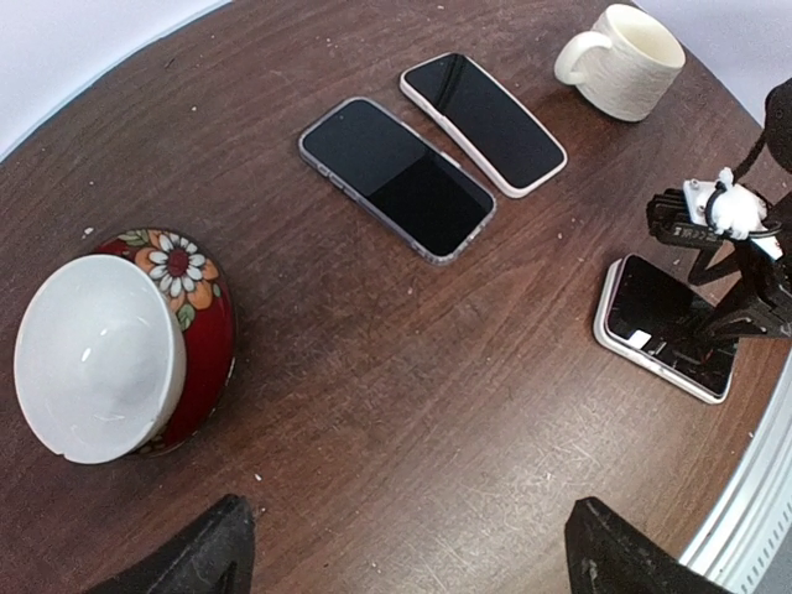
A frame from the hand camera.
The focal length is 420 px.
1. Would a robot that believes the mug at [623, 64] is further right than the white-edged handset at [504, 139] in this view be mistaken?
No
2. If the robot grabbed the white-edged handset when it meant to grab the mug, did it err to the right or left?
Left
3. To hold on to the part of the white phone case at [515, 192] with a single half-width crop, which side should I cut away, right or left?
Left
